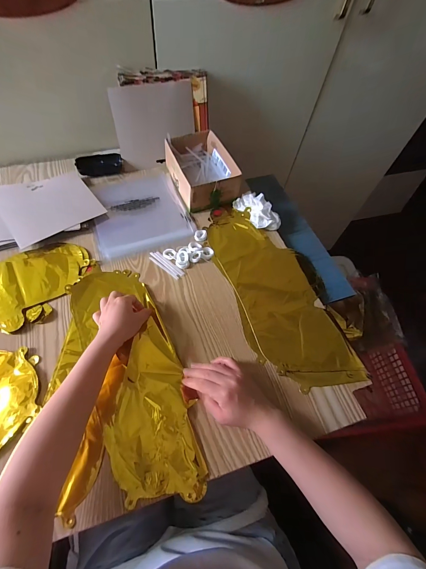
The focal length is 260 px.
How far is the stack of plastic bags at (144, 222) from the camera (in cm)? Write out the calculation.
Edge pixels: (97, 247), (194, 225)
Physical span ≈ 22.9 cm
Span in the image = √((194 - 97)² + (247 - 225)²) = 99 px
Depth = focal length · physical span / span in the image = 260 · 22.9 / 99 = 60.1 cm
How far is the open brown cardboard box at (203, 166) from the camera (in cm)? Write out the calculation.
Edge pixels: (189, 134), (209, 209)
Physical span ≈ 18.3 cm
Span in the image = √((209 - 189)² + (209 - 134)²) = 78 px
Depth = focal length · physical span / span in the image = 260 · 18.3 / 78 = 61.0 cm
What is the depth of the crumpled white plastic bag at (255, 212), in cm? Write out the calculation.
Edge pixels: (241, 195), (279, 227)
Physical span ≈ 11.1 cm
Span in the image = √((279 - 241)² + (227 - 195)²) = 50 px
Depth = focal length · physical span / span in the image = 260 · 11.1 / 50 = 57.7 cm
